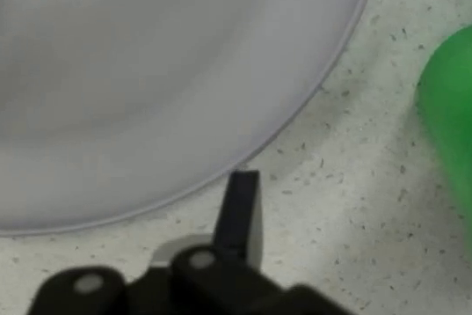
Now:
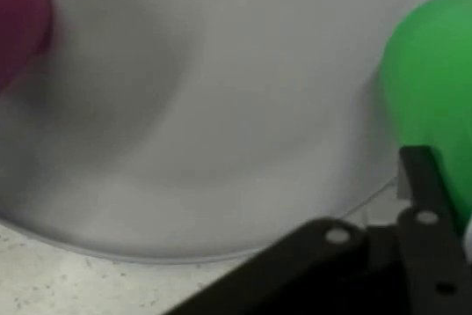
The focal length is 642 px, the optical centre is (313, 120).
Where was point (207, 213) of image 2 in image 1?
[25, 180]
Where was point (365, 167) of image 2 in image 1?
[213, 145]
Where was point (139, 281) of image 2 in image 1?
out of view
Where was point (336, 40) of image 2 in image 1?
out of view
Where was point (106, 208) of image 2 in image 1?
out of view
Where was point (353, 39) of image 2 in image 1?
out of view
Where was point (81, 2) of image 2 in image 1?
out of view
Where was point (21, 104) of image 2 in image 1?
out of view
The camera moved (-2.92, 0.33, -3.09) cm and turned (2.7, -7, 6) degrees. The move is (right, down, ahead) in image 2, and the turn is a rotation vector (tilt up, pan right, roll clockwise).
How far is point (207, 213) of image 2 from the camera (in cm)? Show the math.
Match in image 1: (25, 180)
Lens distortion: small
Corrected for the turn = (25, 180) rotated by (-2.7, 7, -6) degrees = (122, 232)
Parallax in x = 122 - 207 = -85 px
Pixels from centre = 122 - 313 = -191 px
Depth = (focal length * move right - pixels from centre * move ahead) / parallax = (642 * (-2.92) - (-191) * (-3.09)) / (-85) = (-1874.64 - 590.19) / (-85) = -2464.83 / (-85) = 29.0 cm
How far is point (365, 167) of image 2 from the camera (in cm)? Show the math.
Match in image 1: (213, 145)
Lens distortion: small
Corrected for the turn = (213, 145) rotated by (-2.7, 7, -6) degrees = (297, 181)
Parallax in x = 297 - 365 = -68 px
Pixels from centre = 297 - 313 = -16 px
Depth = (focal length * move right - pixels from centre * move ahead) / parallax = (642 * (-2.92) - (-16) * (-3.09)) / (-68) = (-1874.64 - 49.44) / (-68) = -1924.08 / (-68) = 28.3 cm
